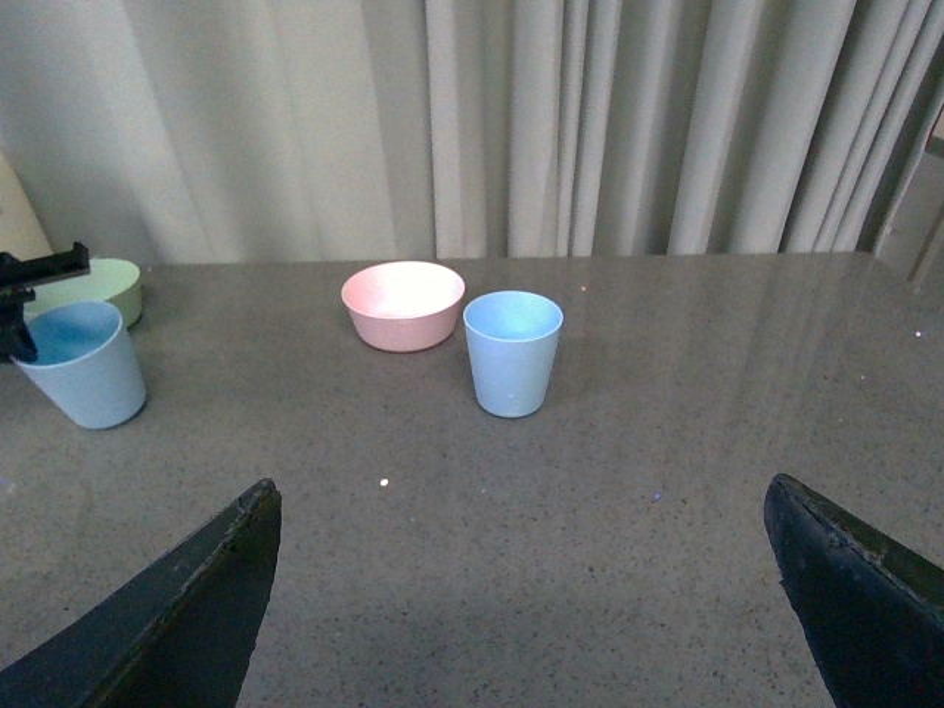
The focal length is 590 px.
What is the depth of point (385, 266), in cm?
62.4
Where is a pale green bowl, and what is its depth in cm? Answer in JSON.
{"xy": [112, 280], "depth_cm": 63.1}
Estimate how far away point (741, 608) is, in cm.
33.1
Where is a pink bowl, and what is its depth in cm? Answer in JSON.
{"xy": [401, 303], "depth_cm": 62.4}
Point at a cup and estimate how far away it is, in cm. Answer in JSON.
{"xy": [512, 325], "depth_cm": 49.2}
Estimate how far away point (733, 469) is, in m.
0.422
